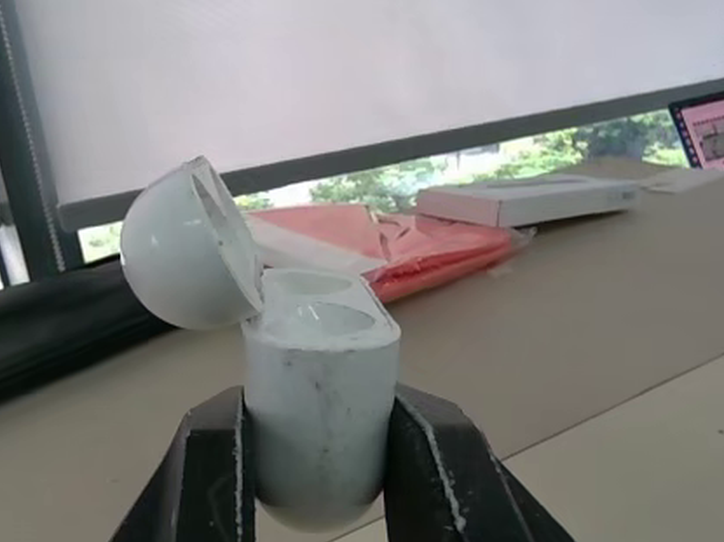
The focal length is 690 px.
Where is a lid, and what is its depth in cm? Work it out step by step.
Location: (187, 251)
Endpoints: (153, 184), (224, 325)
Size in the image = sqrt((224 - 153)**2 + (325 - 184)**2) = 158 px
True size ~ 1.9 cm
Distance from the camera = focal length * true size / size in the image = 690 * 1.9 / 158 = 8.3 cm
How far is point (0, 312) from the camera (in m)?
0.423
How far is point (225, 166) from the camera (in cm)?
75.1
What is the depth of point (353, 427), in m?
0.084
